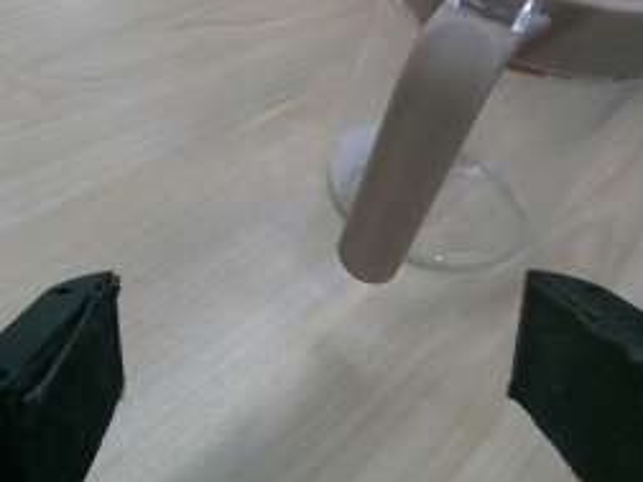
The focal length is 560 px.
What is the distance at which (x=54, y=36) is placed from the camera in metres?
0.239

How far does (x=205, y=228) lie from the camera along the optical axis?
183 millimetres

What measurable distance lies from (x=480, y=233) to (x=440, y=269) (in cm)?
1.9

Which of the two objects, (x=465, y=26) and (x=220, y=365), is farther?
(x=220, y=365)

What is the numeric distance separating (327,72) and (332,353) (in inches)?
5.85

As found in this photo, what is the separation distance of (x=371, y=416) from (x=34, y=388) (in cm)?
10.2

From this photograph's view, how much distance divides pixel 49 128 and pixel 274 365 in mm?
125

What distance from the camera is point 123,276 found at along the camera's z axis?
164mm

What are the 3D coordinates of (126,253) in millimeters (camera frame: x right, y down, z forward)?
(-61, 4, 169)

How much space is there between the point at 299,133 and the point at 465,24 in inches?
4.75

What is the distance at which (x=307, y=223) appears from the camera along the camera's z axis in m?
0.194

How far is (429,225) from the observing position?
175mm

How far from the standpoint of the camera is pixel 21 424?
0.202ft

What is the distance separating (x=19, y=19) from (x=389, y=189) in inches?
8.24

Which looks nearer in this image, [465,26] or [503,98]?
[465,26]

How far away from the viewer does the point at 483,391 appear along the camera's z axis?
162mm

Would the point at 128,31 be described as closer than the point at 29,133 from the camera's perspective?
No

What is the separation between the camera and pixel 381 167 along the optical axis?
128 millimetres

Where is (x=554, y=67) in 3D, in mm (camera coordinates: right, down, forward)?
(52, -39, 130)

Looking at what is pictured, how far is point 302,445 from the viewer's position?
0.141 m

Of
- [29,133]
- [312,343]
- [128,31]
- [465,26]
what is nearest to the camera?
[465,26]

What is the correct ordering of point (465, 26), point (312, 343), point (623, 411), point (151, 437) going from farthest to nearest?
point (312, 343) > point (151, 437) > point (465, 26) > point (623, 411)

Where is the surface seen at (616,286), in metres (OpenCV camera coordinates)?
(0.103, 0.016, 0.202)
